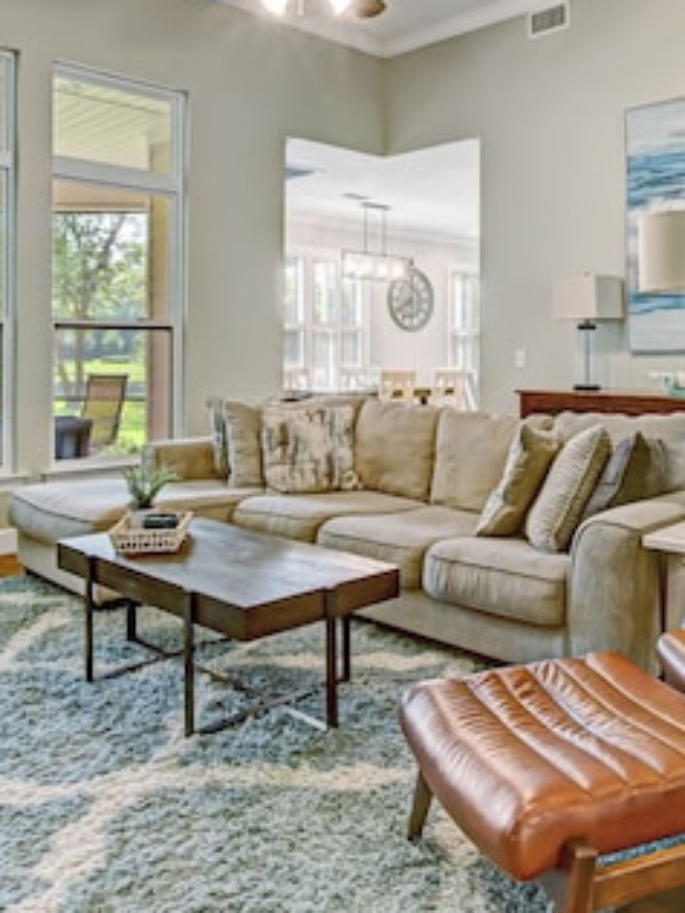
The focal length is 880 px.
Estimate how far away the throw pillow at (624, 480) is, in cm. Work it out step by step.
Endpoints: (634, 432), (594, 516)
True size ≈ 32.9 cm
Size in the image = √((634 - 594)² + (516 - 432)²) = 93 px
Distance = focal length × true size / size in the image = 880 × 32.9 / 93 = 311.3 cm
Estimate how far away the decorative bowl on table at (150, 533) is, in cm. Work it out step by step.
Endpoints: (108, 535), (190, 530)
True size ≈ 27.9 cm
Size in the image = √((190 - 108)² + (535 - 530)²) = 82 px
Distance = focal length × true size / size in the image = 880 × 27.9 / 82 = 299.4 cm
